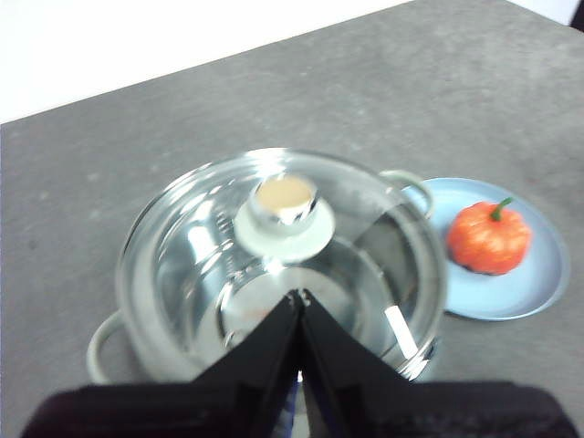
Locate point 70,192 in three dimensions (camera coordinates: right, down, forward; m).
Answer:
(-0.305, -0.036, 0.557)

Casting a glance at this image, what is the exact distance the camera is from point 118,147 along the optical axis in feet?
2.028

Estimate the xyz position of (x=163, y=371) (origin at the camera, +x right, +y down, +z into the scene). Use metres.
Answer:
(-0.085, 0.096, 0.261)

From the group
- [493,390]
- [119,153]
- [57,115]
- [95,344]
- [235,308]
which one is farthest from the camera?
[57,115]

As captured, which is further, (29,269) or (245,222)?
(29,269)

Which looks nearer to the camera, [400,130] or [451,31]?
[400,130]

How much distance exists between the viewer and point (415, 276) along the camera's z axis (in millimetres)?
328

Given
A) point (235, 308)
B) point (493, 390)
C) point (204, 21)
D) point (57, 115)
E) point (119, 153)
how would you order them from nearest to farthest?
point (493, 390)
point (235, 308)
point (119, 153)
point (57, 115)
point (204, 21)

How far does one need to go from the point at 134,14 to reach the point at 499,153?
0.593 m

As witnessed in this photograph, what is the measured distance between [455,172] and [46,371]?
0.536 meters

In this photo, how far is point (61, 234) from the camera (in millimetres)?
510

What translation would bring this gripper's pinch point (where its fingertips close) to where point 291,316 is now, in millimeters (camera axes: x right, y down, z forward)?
(-2, -1, -22)

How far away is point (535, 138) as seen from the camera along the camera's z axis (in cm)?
62.8

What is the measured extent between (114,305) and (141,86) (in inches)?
17.25

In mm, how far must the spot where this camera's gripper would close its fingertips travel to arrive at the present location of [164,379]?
172

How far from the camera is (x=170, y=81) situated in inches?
28.99

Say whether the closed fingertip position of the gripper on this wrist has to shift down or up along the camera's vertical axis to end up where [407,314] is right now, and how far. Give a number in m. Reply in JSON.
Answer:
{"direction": "down", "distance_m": 0.042}

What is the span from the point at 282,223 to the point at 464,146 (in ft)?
1.454

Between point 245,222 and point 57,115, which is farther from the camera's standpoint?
point 57,115

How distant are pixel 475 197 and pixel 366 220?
0.227 metres

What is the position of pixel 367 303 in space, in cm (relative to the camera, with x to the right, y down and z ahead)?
(6.5, 7.9, 39.1)

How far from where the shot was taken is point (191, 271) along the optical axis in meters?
0.361

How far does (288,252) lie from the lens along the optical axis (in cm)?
28.4

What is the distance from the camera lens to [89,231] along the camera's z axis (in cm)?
51.3

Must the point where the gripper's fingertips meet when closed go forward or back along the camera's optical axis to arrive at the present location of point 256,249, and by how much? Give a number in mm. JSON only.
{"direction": "forward", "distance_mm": 155}

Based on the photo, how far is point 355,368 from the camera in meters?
0.084

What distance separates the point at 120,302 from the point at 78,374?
168 millimetres
